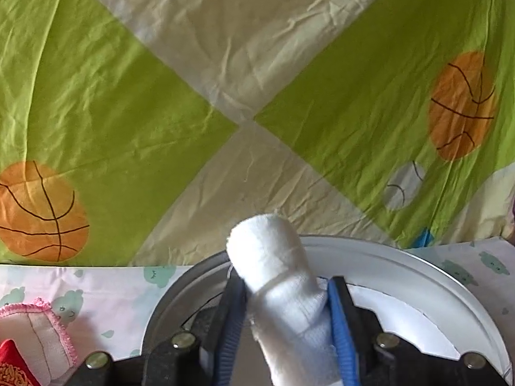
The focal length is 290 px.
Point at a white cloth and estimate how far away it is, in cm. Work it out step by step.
Position in the image: (287, 302)
Opposite edges: (250, 314), (325, 291)
Apparent size = sqrt((325 - 250)**2 + (314 - 291)**2) = 78 px
True size ~ 3.2 cm
Depth = focal length * true size / apparent size = 290 * 3.2 / 78 = 11.9 cm
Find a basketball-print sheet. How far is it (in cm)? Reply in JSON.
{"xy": [140, 67], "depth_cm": 21.3}
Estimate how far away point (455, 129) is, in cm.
34.4
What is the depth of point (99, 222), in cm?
28.2
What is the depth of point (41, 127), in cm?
20.1
